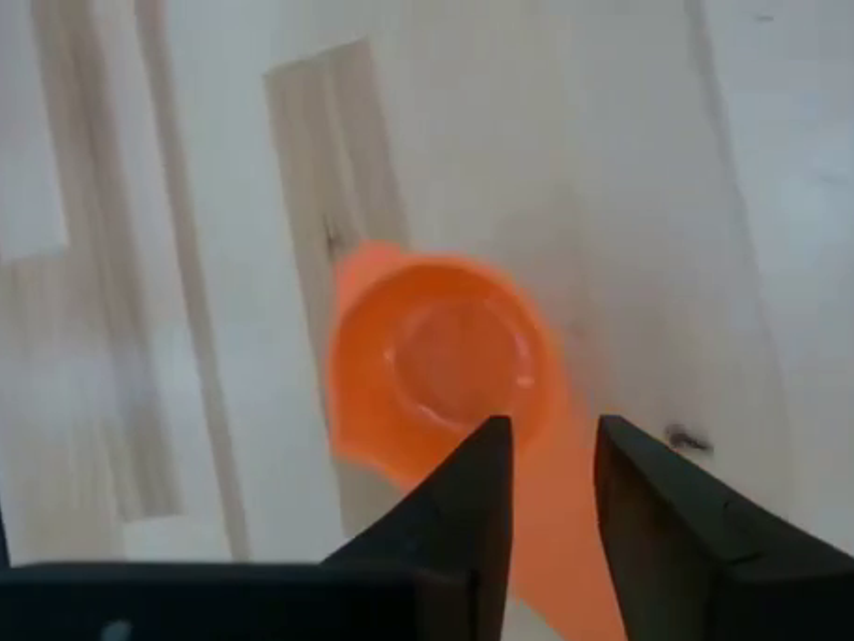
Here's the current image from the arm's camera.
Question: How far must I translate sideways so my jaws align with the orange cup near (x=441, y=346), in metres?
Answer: My estimate is 0.03 metres left.

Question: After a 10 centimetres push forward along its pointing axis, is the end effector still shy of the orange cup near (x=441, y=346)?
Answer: no

